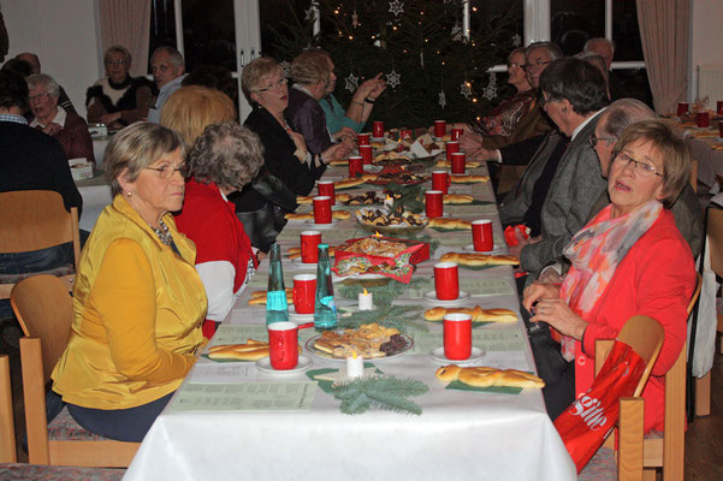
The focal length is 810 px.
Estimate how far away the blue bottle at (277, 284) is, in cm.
205.7
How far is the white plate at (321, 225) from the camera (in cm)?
315.6
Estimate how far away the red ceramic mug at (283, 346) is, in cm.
170.7
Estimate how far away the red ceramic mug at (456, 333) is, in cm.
170.6
